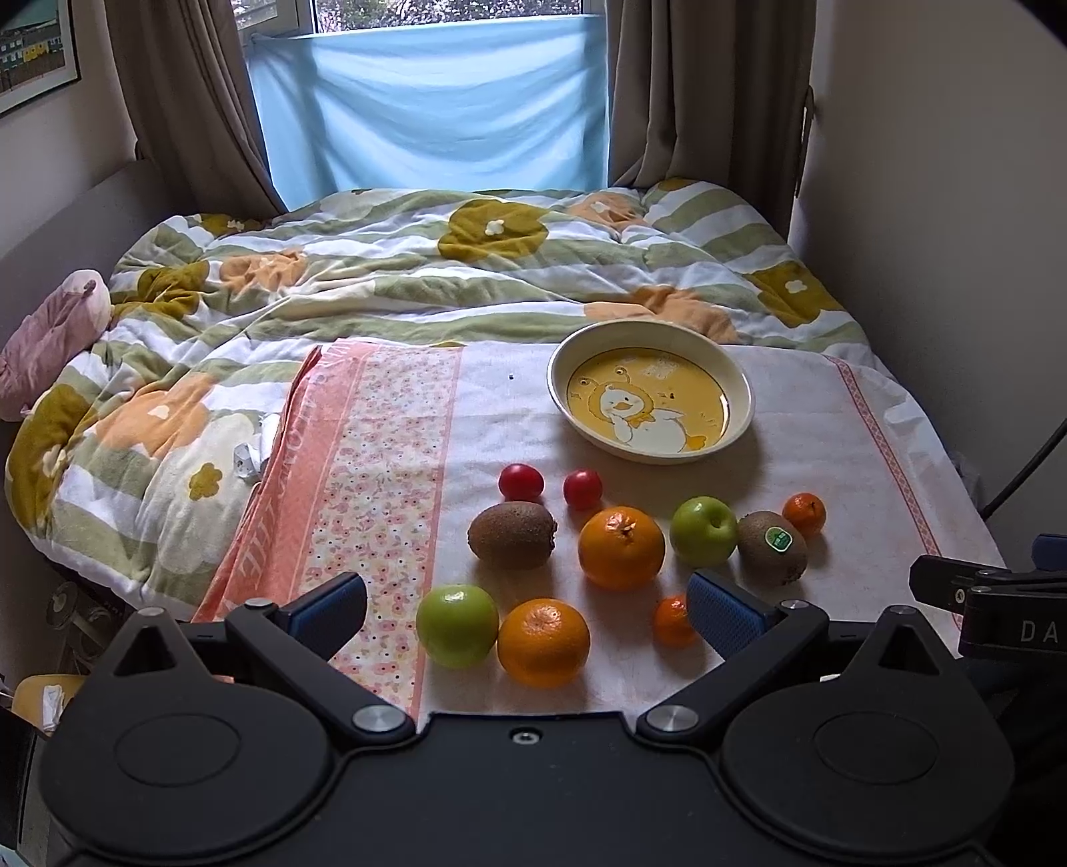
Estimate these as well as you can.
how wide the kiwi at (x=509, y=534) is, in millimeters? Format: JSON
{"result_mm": 62}

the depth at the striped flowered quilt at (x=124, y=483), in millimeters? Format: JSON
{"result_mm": 636}

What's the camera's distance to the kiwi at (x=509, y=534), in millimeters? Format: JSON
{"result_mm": 344}

